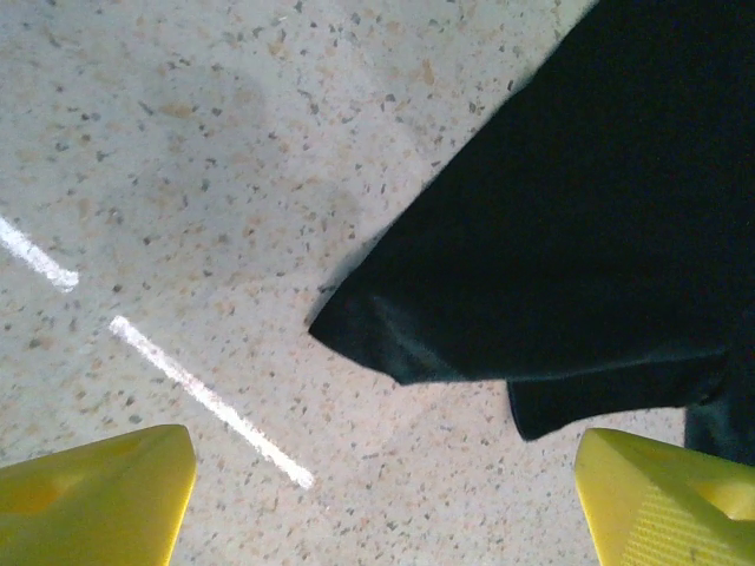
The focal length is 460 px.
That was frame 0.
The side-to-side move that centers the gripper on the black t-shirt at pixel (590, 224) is 8 cm right.
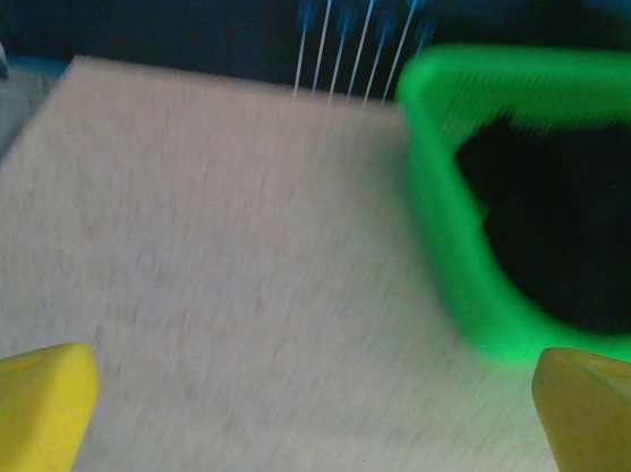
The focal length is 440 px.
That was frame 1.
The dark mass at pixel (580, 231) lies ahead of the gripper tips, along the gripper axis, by 18 cm.
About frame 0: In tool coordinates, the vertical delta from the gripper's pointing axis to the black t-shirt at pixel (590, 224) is 1 cm up.
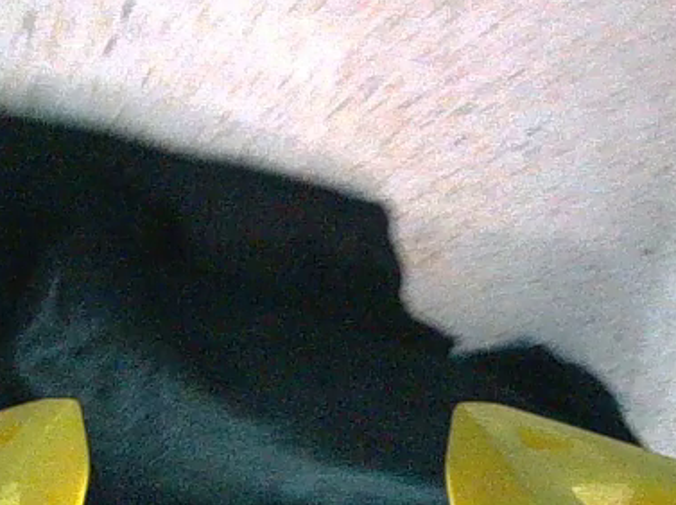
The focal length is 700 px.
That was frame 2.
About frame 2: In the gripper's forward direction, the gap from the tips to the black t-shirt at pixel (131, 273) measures 8 cm.
